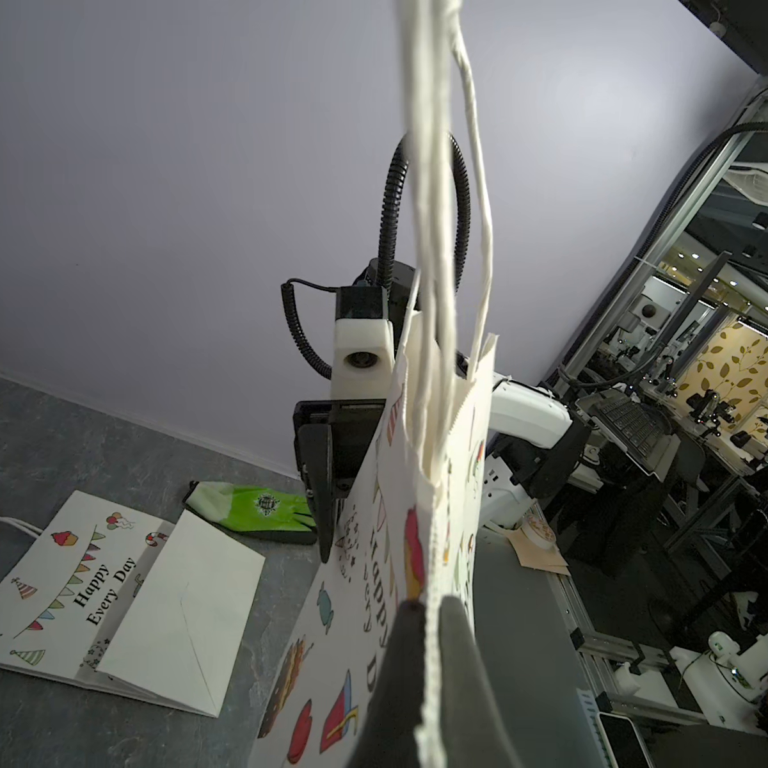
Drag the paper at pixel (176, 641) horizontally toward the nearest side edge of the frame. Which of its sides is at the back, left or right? right
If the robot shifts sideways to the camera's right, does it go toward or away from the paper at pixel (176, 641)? away from
